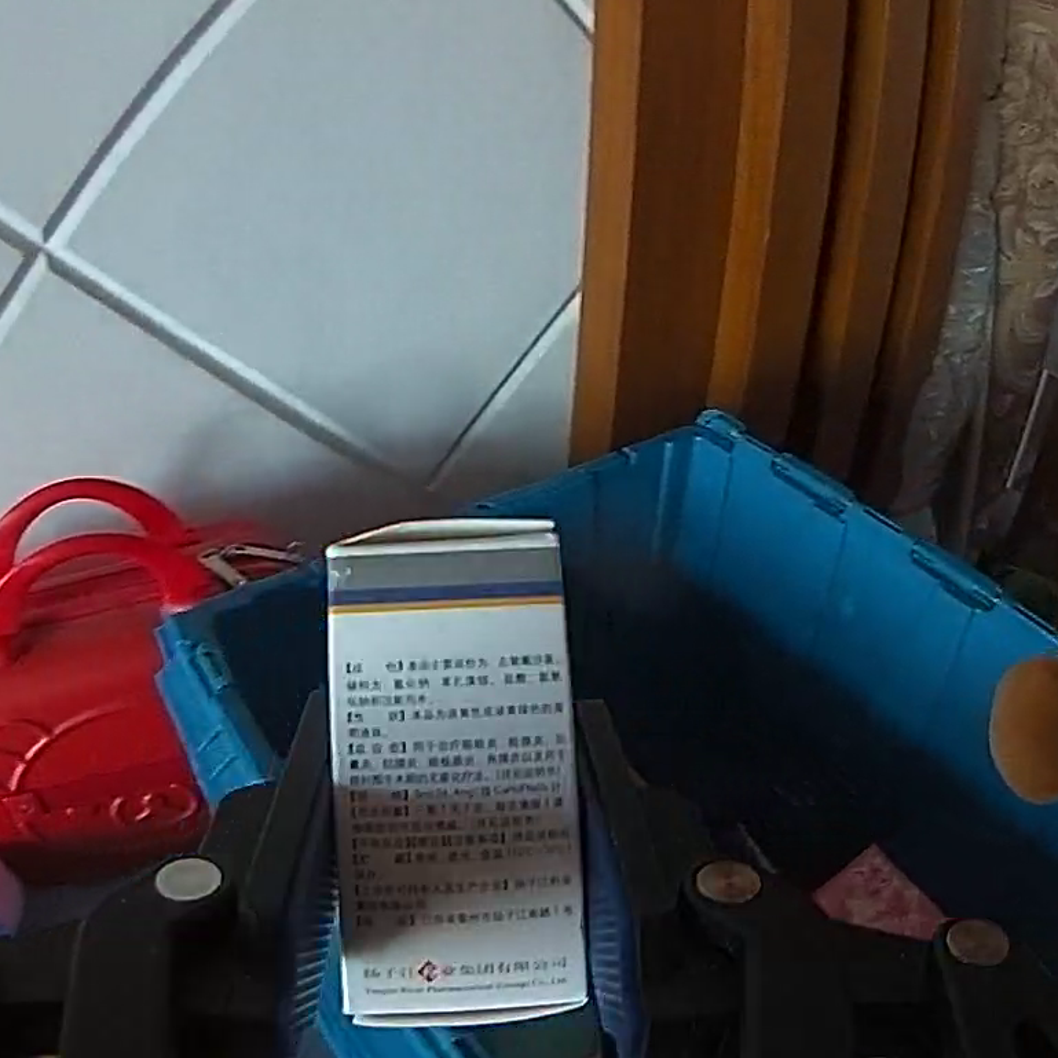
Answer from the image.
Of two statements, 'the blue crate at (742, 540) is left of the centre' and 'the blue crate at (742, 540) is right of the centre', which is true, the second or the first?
the second
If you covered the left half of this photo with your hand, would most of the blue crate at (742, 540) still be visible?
yes
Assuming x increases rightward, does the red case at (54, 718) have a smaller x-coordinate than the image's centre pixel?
yes
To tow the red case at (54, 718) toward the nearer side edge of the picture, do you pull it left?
yes
